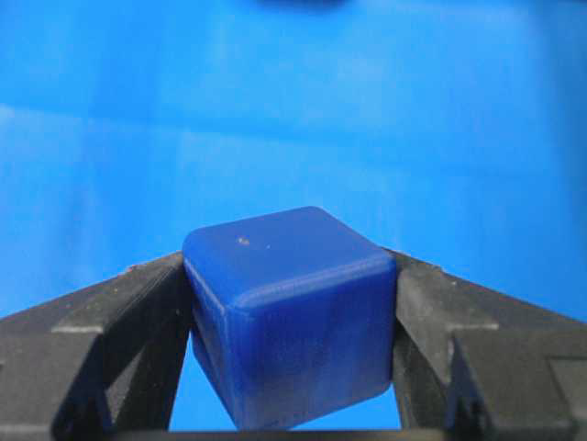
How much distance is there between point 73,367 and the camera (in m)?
0.082

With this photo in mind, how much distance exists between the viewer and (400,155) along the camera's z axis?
512mm

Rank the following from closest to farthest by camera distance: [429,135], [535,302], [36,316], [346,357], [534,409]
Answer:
[534,409] < [36,316] < [346,357] < [535,302] < [429,135]

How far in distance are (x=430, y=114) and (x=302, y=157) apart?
0.417 ft

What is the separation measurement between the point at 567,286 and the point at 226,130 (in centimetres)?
30.5

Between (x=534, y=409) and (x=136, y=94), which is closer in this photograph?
(x=534, y=409)

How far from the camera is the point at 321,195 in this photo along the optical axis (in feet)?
1.600

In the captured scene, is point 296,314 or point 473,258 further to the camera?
point 473,258

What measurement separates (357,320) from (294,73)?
44.6 centimetres

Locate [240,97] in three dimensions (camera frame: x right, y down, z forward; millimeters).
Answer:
(-43, -114, 521)

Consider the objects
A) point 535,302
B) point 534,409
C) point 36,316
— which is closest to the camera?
point 534,409

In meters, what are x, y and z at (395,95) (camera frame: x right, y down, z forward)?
(0.095, -0.120, 0.539)

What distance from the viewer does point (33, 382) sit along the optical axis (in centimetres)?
7.9

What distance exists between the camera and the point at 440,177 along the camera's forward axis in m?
0.507

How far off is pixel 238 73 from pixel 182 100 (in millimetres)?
58

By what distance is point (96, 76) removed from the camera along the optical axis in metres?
0.514

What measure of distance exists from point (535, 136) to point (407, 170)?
0.127 meters

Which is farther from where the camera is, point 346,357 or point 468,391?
point 346,357

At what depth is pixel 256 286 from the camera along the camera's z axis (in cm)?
11.1

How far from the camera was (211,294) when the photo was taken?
0.376 ft

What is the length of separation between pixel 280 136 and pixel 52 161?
0.185 metres

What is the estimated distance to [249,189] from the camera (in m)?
0.483

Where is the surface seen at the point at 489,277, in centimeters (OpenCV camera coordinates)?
(15.8, 3.8, 47.3)
